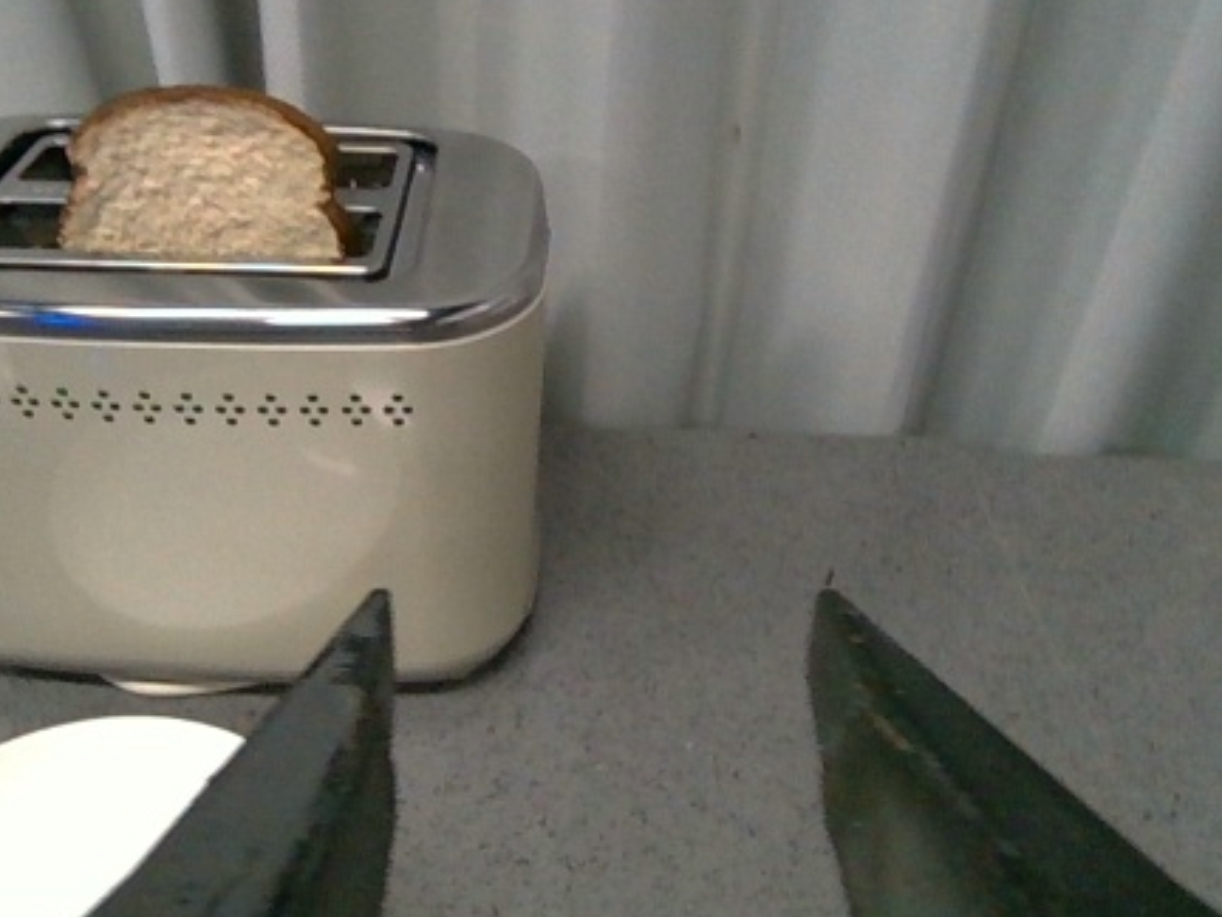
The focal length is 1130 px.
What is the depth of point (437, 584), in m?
0.41
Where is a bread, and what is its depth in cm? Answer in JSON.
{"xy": [188, 171], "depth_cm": 38.8}
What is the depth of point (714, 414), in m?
0.65
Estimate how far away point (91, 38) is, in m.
0.53
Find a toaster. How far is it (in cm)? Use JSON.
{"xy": [151, 468], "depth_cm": 37.9}
